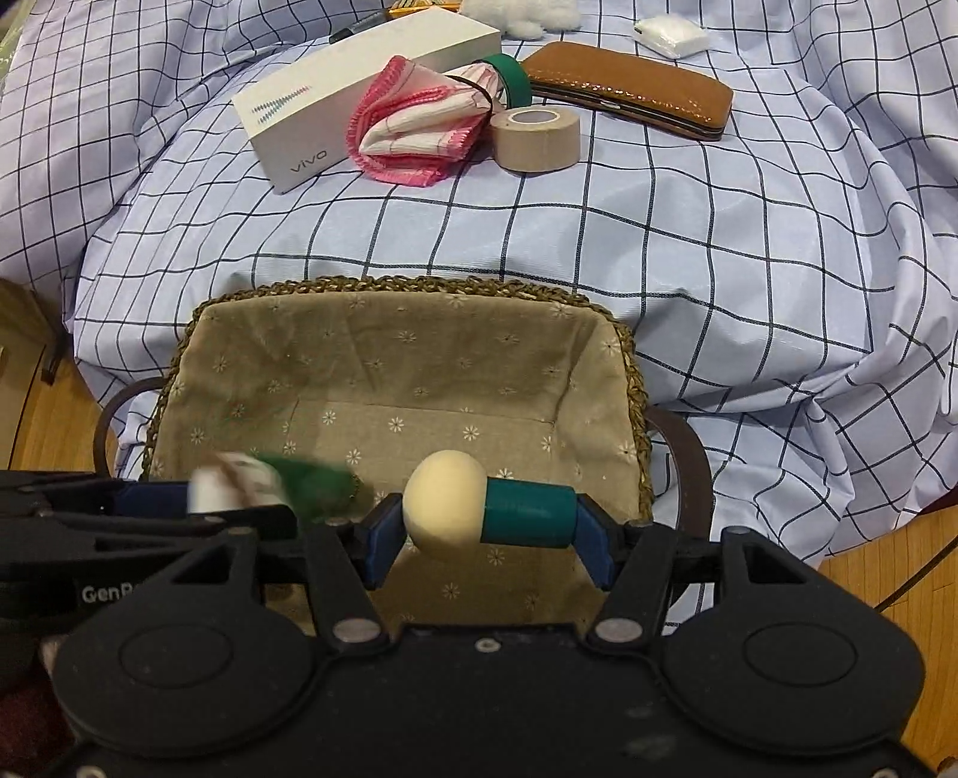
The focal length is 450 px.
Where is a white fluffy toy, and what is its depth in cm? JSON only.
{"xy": [521, 12], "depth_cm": 29.2}
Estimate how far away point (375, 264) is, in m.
0.213
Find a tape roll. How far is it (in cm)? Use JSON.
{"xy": [535, 138], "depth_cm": 19.7}
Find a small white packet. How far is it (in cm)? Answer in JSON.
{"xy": [670, 36], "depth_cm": 27.1}
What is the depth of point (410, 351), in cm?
22.3
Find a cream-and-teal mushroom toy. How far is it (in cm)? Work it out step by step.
Location: (479, 514)
Edge pixels: (402, 504), (577, 504)
Apparent span = 577 − 402 = 175 px
Real span ≈ 5.1 cm
Distance = focal length × real span / apparent span = 450 × 5.1 / 175 = 13.1 cm
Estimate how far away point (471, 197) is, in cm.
21.5
